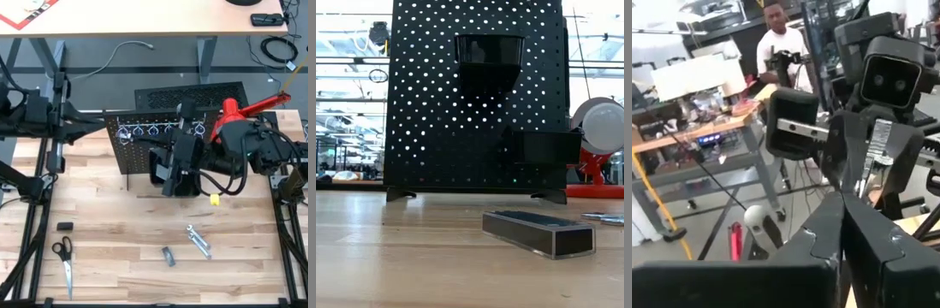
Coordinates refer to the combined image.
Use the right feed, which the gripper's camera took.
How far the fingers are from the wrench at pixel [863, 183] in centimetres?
7.9 centimeters.

